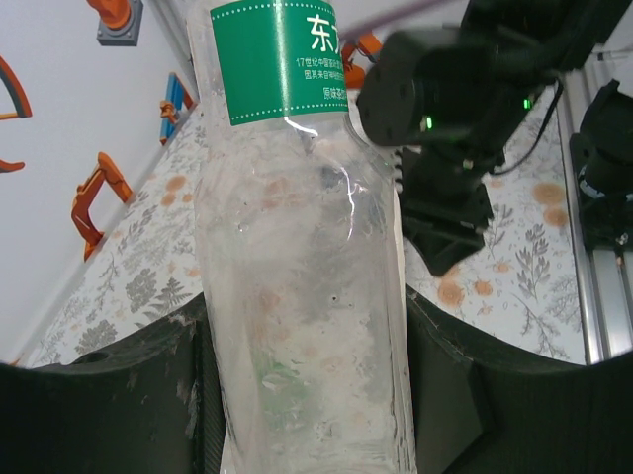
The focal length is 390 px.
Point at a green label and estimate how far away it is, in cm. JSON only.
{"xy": [278, 59], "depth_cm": 9.1}
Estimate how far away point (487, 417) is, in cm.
6.5
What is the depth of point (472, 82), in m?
0.233
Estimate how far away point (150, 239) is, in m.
0.645
